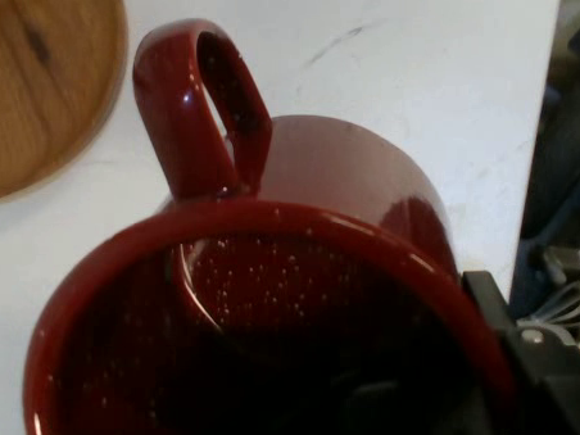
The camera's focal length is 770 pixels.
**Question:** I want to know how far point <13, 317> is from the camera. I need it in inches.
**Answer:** Approx. 13.7 in.

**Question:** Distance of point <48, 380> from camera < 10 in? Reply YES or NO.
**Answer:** YES.

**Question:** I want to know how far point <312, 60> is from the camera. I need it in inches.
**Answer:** Approx. 13.3 in.

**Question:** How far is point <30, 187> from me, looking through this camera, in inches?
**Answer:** Approx. 13.6 in.

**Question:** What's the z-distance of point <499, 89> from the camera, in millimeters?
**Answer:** Approx. 333 mm.

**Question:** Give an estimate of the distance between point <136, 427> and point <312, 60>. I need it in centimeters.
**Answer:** Approx. 20.8 cm.

